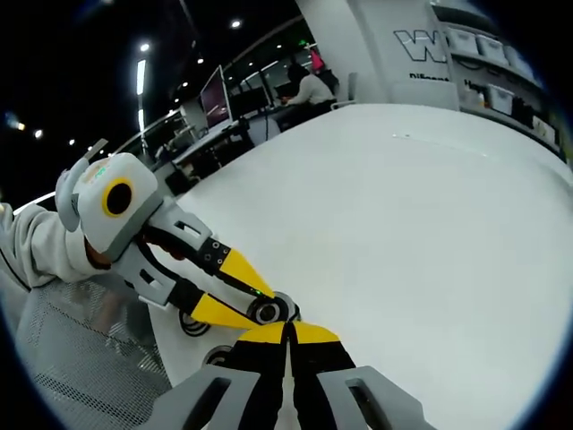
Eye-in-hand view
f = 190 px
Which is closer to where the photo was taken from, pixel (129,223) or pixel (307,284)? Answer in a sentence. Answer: Between pixel (129,223) and pixel (307,284), the one more in the foreground is pixel (129,223).
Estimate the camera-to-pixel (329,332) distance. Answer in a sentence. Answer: Along the camera's viewing axis, pixel (329,332) is 8.4 centimeters out.
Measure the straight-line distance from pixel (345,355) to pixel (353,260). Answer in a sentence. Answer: Pixel (345,355) and pixel (353,260) are 11.1 centimeters apart.
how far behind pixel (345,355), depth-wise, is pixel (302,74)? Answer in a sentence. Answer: From the viewpoint, pixel (302,74) is farther than pixel (345,355) by approximately 154.9 centimeters.
